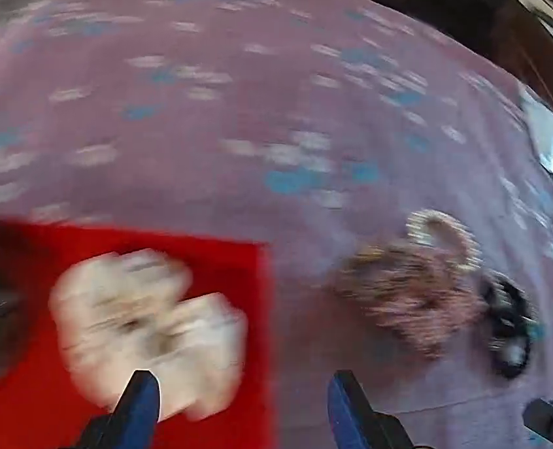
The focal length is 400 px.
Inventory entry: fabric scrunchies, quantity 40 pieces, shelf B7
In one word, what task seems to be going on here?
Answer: Sorting
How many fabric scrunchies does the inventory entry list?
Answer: The entry lists 40 pieces.
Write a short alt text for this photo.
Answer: A blurry view of a gripper above a patterned cloth, with a cream scrunchie-like item in a red container and other ring-shaped and ruffled items beside it.
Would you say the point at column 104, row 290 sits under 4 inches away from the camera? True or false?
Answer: false
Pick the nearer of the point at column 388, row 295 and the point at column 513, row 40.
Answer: the point at column 388, row 295
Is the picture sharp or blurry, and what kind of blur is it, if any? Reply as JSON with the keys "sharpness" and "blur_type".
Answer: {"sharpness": "blurry", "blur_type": "motion"}
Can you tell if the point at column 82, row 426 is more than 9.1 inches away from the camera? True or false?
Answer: false
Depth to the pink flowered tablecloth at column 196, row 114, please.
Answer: 12.7 inches
